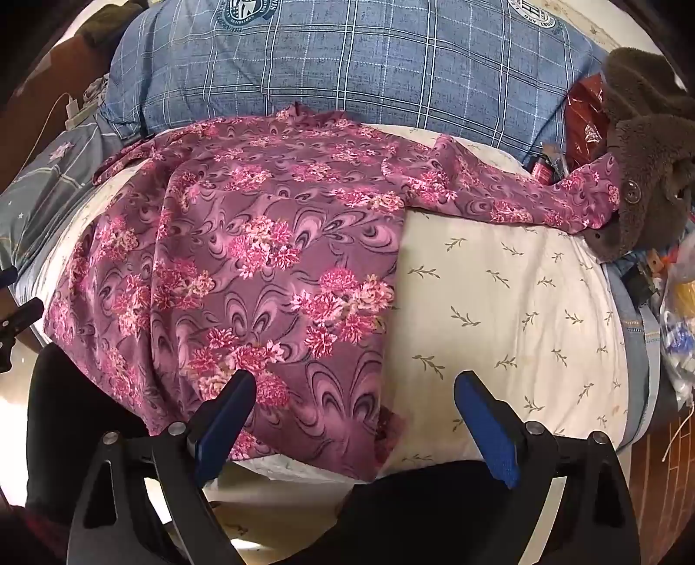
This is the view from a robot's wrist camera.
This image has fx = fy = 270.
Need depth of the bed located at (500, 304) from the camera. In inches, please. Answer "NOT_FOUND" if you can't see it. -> 7.6
